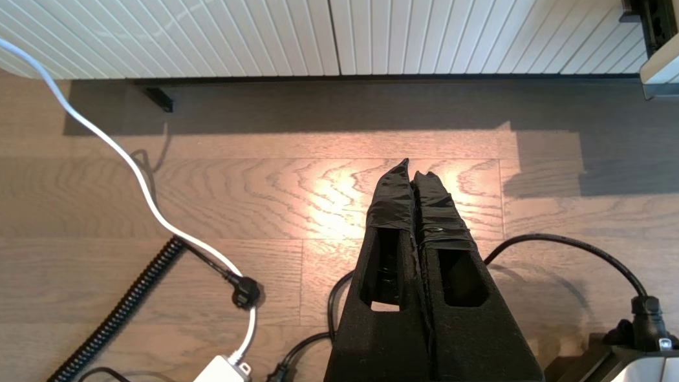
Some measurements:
Query: depth from camera for the floor located at (x=277, y=183)
[inches]
Result: About 27.5 in from the camera.
Query: How much distance separates the camera from the spot at pixel (x=85, y=59)? [inches]
Result: I'd estimate 22.6 in.
Query: Could you check if the spot at pixel (x=15, y=178) is closer to the camera than 50 in? (Y/N)
Result: Y.
